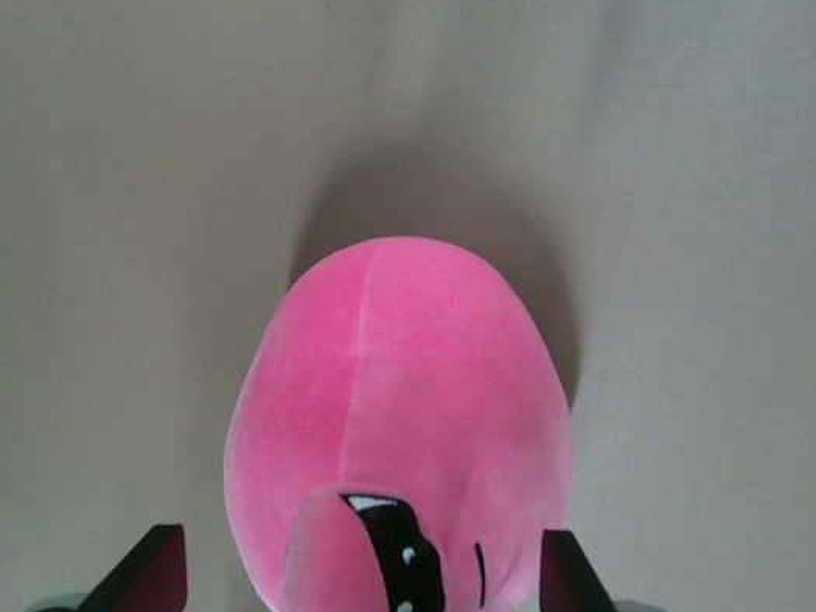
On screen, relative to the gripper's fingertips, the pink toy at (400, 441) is higher.
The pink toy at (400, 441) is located 0.036m from the end effector's fingertips.
